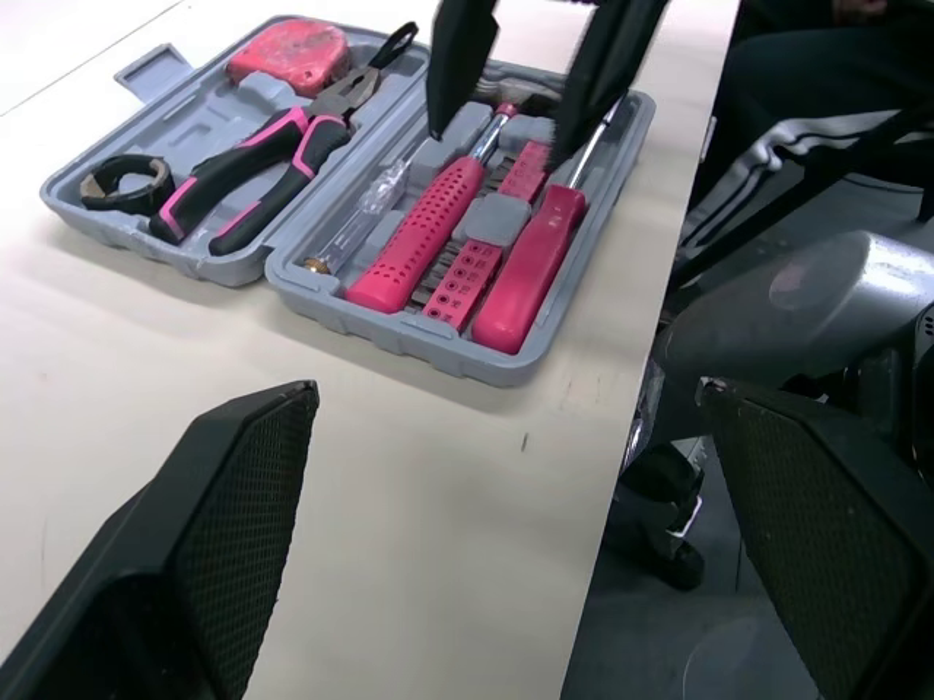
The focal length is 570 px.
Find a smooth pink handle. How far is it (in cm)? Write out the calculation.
Location: (507, 314)
Edge pixels: (508, 257), (553, 279)
Size in the image = √((553 - 508)² + (279 - 257)²) = 50 px
Actual size ≈ 2.1 cm
Depth = focal length × actual size / size in the image = 570 × 2.1 / 50 = 23.9 cm
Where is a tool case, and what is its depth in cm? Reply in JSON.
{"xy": [196, 113], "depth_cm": 32.1}
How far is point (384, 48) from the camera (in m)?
0.34
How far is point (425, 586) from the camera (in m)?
0.18
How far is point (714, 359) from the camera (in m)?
0.40
